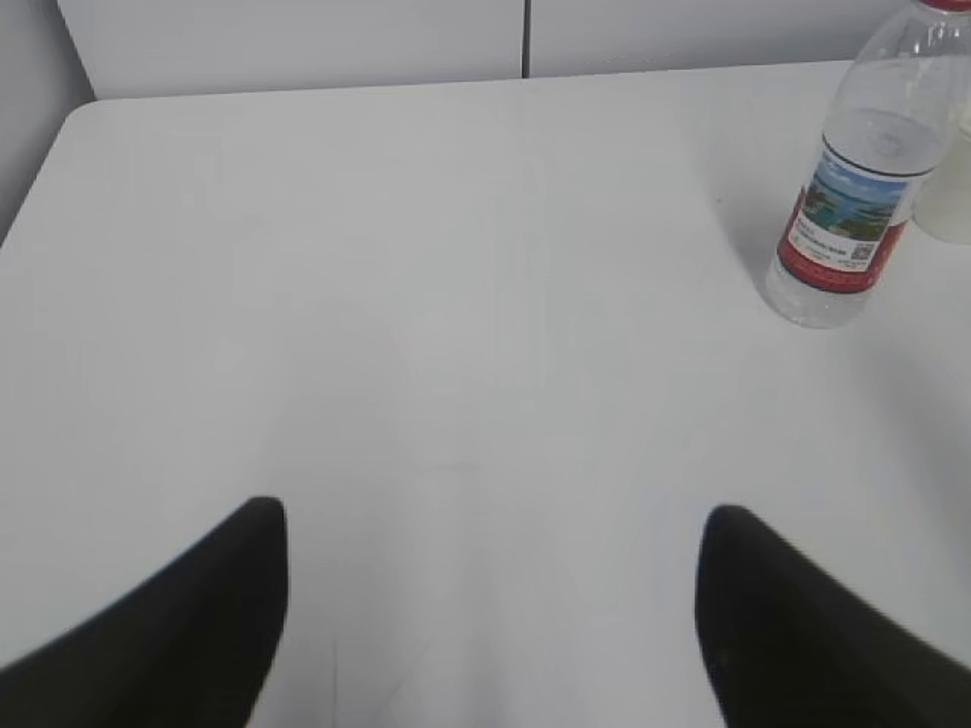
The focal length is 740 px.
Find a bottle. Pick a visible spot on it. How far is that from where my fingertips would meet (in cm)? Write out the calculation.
Where the fingertips would meet: pixel (499, 535), depth ≈ 12.0 cm
Bottle: pixel (891, 122), depth ≈ 37.7 cm
Forward = object depth - fingertip depth = 37.7 - 12.0 = 25.7 cm
Right of the fingertips ≈ 20.1 cm
Down from the fingertips ≈ -14.1 cm
Total distance = √(forward² + right² + down²) = √(25.7² + 20.1² + (-14.1)²) = 35.5 cm
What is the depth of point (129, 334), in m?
0.47
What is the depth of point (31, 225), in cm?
55.5
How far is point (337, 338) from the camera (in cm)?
47.3
